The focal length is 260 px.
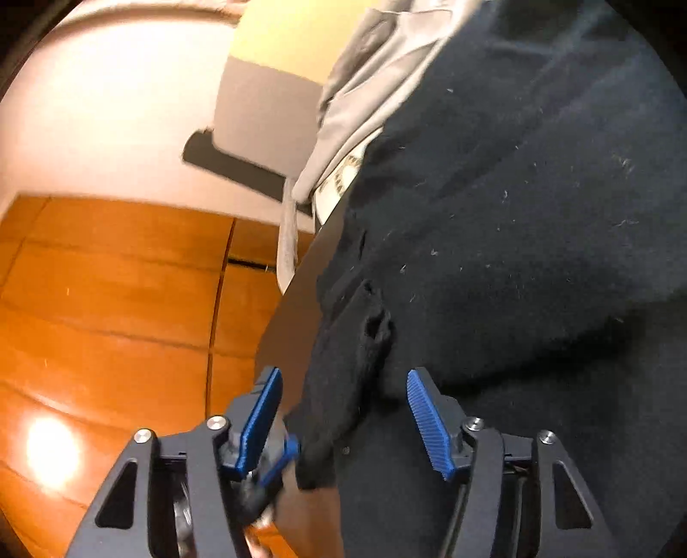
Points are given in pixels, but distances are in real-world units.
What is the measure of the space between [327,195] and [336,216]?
31.9 centimetres

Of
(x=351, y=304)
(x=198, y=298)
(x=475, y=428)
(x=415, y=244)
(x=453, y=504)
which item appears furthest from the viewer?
(x=198, y=298)

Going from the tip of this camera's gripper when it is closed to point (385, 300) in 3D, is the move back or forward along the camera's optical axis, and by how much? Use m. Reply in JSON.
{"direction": "forward", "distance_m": 0.047}

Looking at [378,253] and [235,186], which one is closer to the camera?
[378,253]

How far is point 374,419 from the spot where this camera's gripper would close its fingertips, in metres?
0.070

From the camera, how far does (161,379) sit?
0.839 meters

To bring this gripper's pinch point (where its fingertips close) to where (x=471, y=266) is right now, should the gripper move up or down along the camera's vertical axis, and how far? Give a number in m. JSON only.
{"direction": "up", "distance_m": 0.053}

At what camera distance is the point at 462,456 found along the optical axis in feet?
0.209

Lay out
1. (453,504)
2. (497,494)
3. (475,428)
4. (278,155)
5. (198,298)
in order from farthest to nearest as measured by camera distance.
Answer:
(198,298), (278,155), (453,504), (475,428), (497,494)

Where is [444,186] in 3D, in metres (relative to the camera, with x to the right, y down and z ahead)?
(0.062, -0.070, 0.142)

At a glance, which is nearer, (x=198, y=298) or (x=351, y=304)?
(x=351, y=304)

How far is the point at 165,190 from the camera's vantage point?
3.611 feet

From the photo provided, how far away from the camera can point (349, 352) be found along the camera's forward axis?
18.9 centimetres

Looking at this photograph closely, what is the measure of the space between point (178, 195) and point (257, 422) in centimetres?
150.9

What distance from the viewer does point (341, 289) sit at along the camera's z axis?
22.4 cm

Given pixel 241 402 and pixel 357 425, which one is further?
pixel 357 425

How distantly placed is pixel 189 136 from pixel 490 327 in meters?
1.323

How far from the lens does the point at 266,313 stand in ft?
3.797

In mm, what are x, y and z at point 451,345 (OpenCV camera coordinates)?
(53, 21, 120)

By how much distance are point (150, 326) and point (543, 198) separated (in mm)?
1223

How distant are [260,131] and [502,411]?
3.125 ft

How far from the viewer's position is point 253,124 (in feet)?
2.303

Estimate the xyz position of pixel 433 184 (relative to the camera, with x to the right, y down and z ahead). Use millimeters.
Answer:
(58, -75, 151)

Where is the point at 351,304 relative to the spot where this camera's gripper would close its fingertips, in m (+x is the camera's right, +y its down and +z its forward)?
(0.006, -0.034, 0.071)

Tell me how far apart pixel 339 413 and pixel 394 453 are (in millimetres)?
59

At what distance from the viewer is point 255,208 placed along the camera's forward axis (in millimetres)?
1339

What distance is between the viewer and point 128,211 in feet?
3.404
